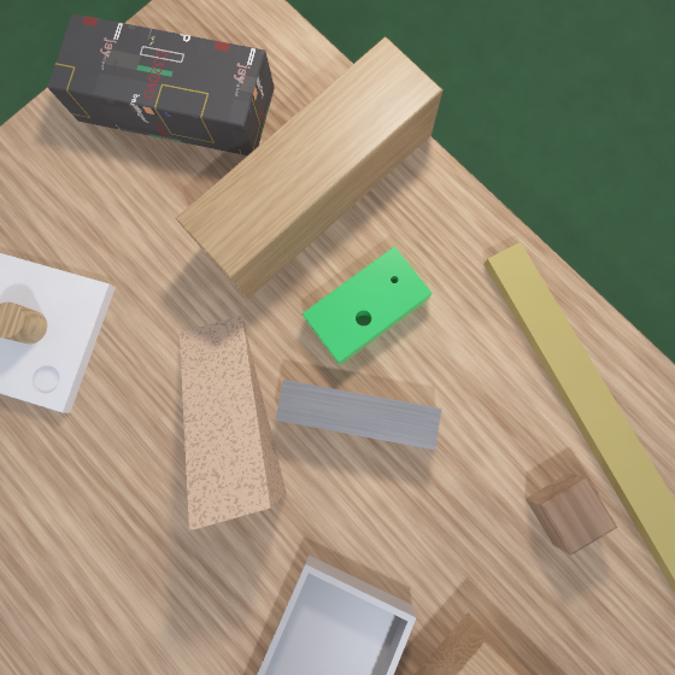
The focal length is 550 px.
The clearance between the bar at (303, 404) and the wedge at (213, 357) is 0.007 metres.
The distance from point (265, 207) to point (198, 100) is 0.085 metres.
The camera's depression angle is 81°.
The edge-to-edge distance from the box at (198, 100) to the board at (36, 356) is 0.101 metres.
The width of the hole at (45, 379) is 0.017 metres.
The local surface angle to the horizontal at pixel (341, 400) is 0°.
